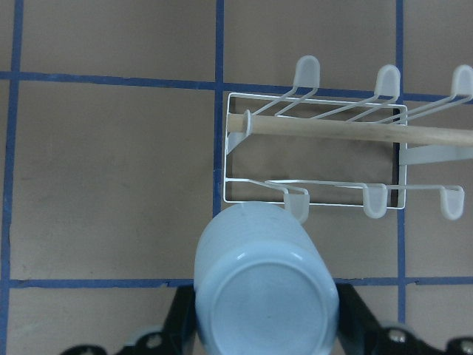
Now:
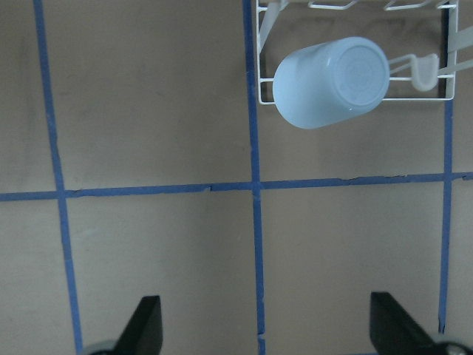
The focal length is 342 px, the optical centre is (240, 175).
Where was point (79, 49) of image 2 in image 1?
[48, 137]
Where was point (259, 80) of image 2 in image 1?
[225, 179]
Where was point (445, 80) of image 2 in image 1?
[397, 190]
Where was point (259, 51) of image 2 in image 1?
[226, 153]
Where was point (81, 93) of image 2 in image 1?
[44, 179]
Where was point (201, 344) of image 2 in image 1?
out of view
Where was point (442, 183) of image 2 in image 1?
[396, 287]
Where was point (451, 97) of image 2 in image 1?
[403, 207]
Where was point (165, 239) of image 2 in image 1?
[113, 338]
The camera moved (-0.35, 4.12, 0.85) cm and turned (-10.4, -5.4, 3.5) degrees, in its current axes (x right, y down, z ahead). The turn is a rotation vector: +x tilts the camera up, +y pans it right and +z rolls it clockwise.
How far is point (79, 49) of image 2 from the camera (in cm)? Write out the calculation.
Same point in image 1: (48, 137)
Lens distortion: small
Without the rotation = (48, 137) rotated by (10.4, 5.4, -3.5) degrees = (79, 86)
Parallax in y = 86 - 49 = 37 px
Pixels from centre = 86 - 175 = -89 px
Depth = (focal length × move down - pixels from centre × move ahead) / parallax = (342 × 4.12 - (-89) × 0.85) / 37 = (1409.04 - (-75.65)) / 37 = 1484.69 / 37 = 40.1 cm
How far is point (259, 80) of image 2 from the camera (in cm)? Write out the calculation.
Same point in image 1: (225, 179)
Lens distortion: small
Without the rotation = (225, 179) rotated by (10.4, 5.4, -3.5) degrees = (256, 116)
Parallax in y = 116 - 80 = 36 px
Pixels from centre = 116 - 175 = -59 px
Depth = (focal length × move down - pixels from centre × move ahead) / parallax = (342 × 4.12 - (-59) × 0.85) / 36 = (1409.04 - (-50.15)) / 36 = 1459.19 / 36 = 40.5 cm
